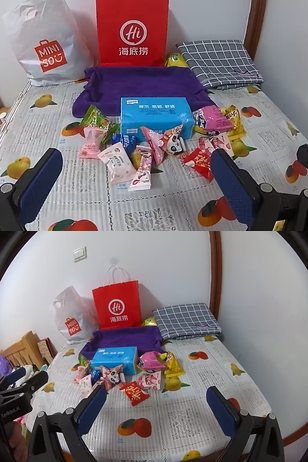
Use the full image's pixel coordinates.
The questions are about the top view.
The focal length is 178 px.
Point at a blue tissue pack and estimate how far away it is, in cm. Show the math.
Pixel: (155, 117)
Opposite edges: (121, 118), (193, 118)
Size in pixels = 193 − 121 = 72 px
Real size ≈ 15.1 cm
Distance from the camera = focal length × real size / size in pixels = 178 × 15.1 / 72 = 37.3 cm
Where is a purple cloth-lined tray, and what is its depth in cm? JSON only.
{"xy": [140, 83], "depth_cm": 56.6}
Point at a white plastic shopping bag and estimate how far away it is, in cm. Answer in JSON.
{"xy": [45, 40], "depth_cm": 45.6}
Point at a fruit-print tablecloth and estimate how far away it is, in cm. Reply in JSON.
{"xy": [154, 225], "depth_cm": 22.7}
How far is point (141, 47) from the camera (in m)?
0.562
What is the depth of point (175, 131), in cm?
32.7
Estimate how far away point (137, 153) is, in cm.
35.2
